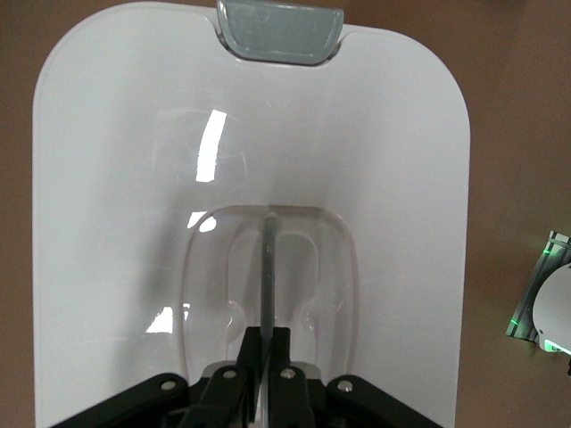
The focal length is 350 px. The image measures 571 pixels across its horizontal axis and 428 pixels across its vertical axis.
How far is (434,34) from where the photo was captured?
0.43 m

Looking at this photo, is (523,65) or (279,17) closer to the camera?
(279,17)

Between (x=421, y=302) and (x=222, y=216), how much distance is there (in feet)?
0.40

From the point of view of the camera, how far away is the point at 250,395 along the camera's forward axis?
0.12 m

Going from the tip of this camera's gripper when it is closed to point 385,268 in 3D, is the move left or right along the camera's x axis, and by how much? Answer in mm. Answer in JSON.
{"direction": "right", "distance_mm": 65}

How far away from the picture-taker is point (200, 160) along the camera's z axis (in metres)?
0.18

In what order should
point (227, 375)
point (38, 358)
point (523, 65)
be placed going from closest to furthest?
point (227, 375) → point (38, 358) → point (523, 65)

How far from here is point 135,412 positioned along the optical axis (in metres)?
0.10

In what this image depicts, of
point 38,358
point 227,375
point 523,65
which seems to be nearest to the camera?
point 227,375

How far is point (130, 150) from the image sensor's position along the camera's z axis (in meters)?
0.17

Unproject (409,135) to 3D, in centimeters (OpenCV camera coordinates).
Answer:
(6.4, -4.4, 18.4)

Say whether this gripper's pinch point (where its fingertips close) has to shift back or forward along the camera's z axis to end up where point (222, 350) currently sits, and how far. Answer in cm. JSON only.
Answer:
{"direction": "forward", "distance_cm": 3.0}

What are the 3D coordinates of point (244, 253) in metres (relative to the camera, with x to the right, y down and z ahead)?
(-0.025, 0.020, 0.194)

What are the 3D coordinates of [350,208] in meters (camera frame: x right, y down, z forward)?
(0.035, -0.005, 0.194)

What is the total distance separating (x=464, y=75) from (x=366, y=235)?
0.38 m

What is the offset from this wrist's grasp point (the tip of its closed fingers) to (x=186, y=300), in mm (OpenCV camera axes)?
(-46, -17, 27)

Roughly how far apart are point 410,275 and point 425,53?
117 mm

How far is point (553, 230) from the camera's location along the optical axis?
55.2cm

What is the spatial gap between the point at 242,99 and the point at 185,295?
10.9 centimetres

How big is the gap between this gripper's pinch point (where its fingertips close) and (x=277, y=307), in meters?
0.04

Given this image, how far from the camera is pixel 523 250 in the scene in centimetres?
54.5

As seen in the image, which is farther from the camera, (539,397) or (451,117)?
(539,397)

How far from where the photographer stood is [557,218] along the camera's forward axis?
1.799 ft

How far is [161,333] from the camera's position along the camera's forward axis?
0.19m

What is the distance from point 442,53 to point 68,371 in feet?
1.64

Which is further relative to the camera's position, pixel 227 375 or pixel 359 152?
pixel 359 152

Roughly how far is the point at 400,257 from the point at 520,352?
22.08 inches
